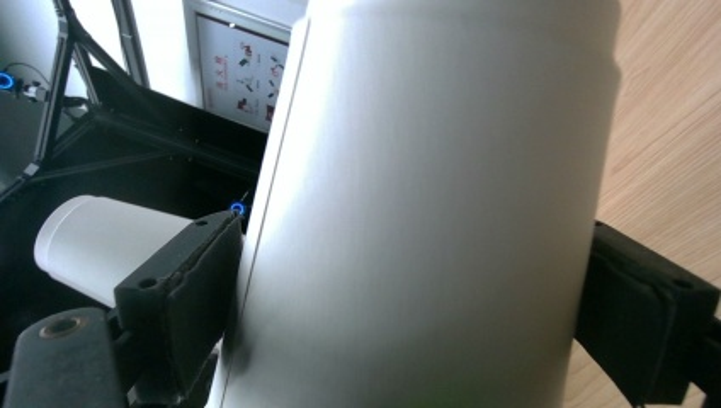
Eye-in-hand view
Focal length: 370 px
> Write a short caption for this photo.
Gripper around a pale cylindrical object
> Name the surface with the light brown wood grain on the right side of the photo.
A wooden tabletop or floor
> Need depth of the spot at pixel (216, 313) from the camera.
Approximately 3 in
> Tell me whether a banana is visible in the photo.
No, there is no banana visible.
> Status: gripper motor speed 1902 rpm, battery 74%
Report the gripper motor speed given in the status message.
1902 rpm
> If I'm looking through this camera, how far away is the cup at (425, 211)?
Approximately 2 in
